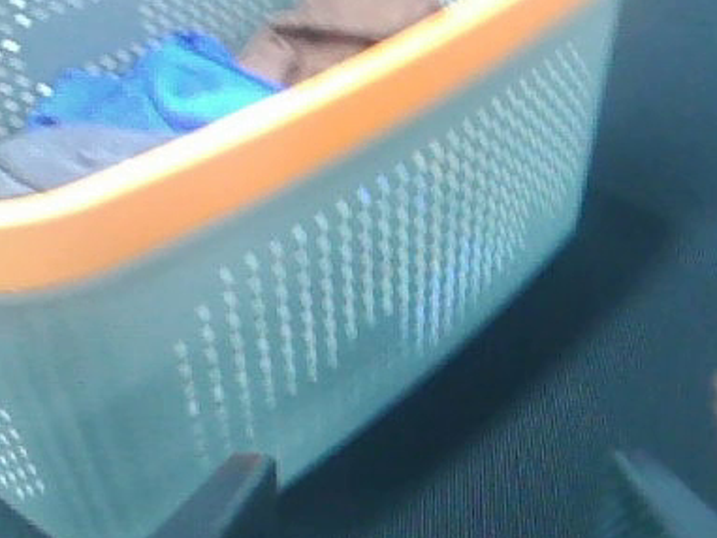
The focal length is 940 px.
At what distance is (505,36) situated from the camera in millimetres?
363

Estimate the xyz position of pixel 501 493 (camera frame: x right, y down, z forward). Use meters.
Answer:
(0.061, 0.097, 0.400)

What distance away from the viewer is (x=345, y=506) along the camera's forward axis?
0.403m

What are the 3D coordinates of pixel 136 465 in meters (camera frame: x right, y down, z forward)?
(-0.078, 0.070, 0.342)

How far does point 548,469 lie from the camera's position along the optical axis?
0.408 m

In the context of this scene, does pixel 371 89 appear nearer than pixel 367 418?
Yes

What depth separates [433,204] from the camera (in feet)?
1.286

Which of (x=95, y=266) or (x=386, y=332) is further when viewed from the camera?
(x=386, y=332)

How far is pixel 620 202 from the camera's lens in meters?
0.545

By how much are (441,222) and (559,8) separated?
0.101 m

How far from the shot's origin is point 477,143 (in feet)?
1.290

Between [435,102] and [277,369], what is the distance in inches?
4.64

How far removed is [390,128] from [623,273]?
21.7 cm

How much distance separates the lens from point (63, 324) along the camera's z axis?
11.24 inches

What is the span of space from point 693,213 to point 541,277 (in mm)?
99

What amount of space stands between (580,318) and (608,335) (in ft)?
0.060

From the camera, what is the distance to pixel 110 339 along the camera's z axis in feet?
0.975

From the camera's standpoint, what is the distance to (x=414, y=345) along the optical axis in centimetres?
43.8

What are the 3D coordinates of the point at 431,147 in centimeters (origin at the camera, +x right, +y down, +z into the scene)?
(2.9, -4.8, 36.7)

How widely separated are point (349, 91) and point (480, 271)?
0.170 metres

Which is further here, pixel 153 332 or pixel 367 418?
pixel 367 418
